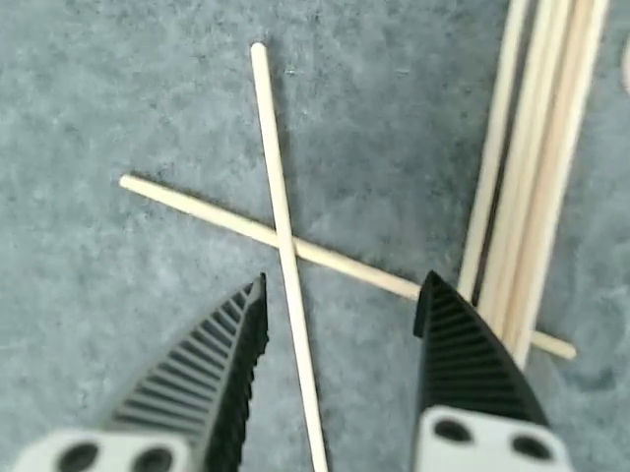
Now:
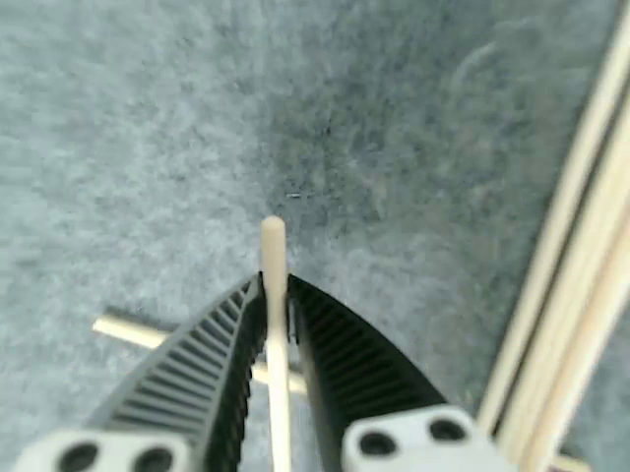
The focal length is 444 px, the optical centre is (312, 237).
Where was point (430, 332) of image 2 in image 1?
[408, 193]
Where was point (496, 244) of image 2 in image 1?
[457, 108]
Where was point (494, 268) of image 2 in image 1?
[458, 131]
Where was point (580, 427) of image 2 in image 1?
[556, 297]
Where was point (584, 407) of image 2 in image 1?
[556, 274]
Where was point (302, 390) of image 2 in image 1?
[297, 251]
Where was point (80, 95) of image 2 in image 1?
out of view
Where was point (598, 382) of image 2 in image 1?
[566, 246]
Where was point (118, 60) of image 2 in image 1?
out of view
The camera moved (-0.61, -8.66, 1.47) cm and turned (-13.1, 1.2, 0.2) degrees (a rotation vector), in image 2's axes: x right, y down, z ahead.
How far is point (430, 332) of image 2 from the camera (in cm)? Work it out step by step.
Same point in image 1: (408, 193)
Lens distortion: small
With the camera's turn undone = (408, 193) rotated by (13.1, -1.2, -0.2) degrees = (403, 86)
Disparity in y = 86 − 332 = -246 px
Pixels from centre = 86 − 237 = -151 px
Depth = (focal length × move down − pixels from centre × move ahead) ÷ disparity = (444 × (-8.66) − (-151) × 1.47) ÷ (-246) = (-3845.04 − (-221.97)) ÷ (-246) = -3623.07 ÷ (-246) = 14.7 cm
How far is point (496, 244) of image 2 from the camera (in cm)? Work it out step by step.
Same point in image 1: (457, 108)
Lens distortion: small
With the camera's turn undone = (457, 108) rotated by (13.1, -1.2, -0.2) degrees = (460, -11)
Disparity in y = -11 − 244 = -255 px
Pixels from centre = -11 − 237 = -248 px
Depth = (focal length × move down − pixels from centre × move ahead) ÷ disparity = (444 × (-8.66) − (-248) × 1.47) ÷ (-255) = (-3845.04 − (-364.56)) ÷ (-255) = -3480.48 ÷ (-255) = 13.6 cm
